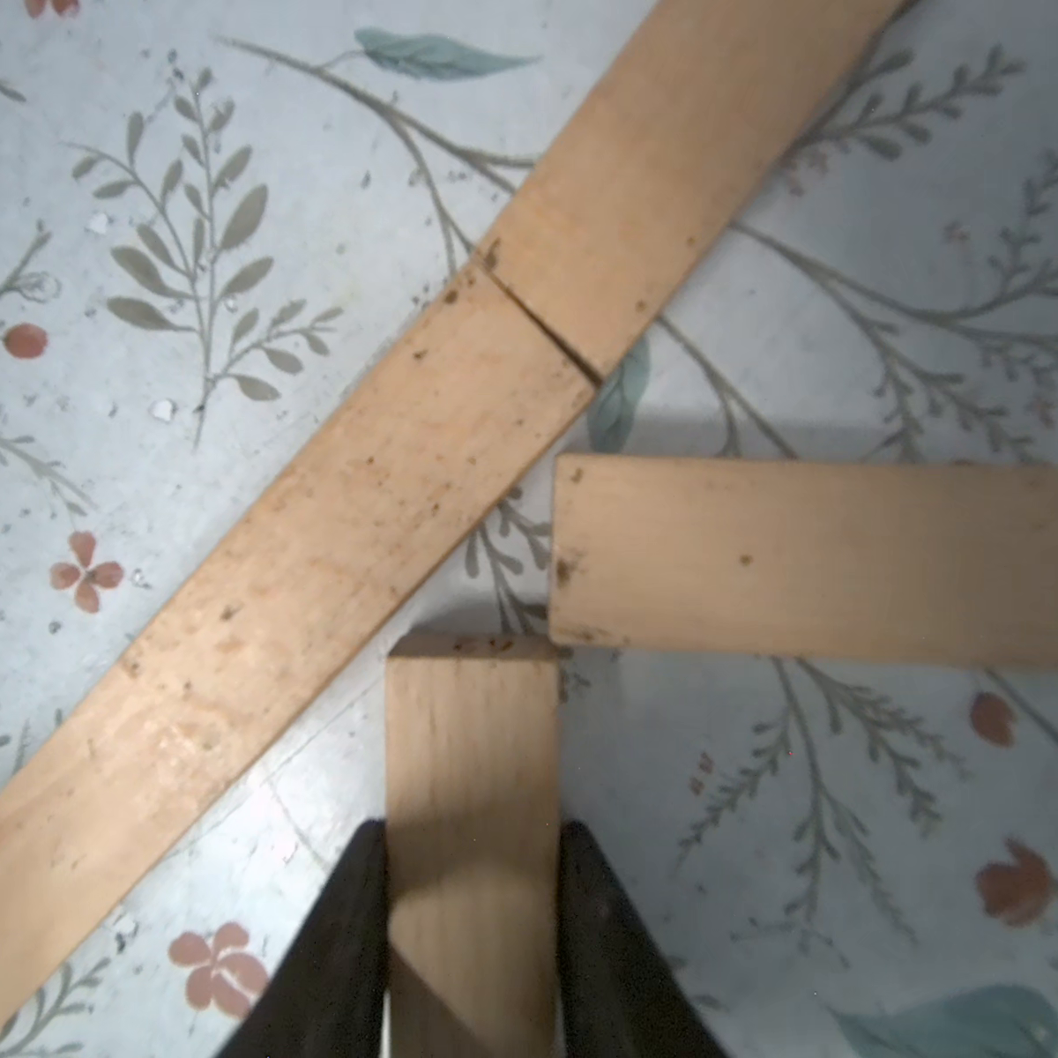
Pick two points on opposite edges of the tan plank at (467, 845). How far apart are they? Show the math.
Real span ≈ 2.4 cm
Edge pixels: (386, 845), (559, 845)
Span in the image = 559 - 386 = 173 px
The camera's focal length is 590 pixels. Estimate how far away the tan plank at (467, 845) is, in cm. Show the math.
Depth = focal length · real span / span in the image = 590 · 2.4 / 173 = 8.2 cm
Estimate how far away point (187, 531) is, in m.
0.102
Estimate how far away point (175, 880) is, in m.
0.104
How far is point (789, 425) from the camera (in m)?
0.092
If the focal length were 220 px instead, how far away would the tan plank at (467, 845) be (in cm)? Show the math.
Depth = focal length · real span / span in the image = 220 · 2.4 / 173 = 3.1 cm
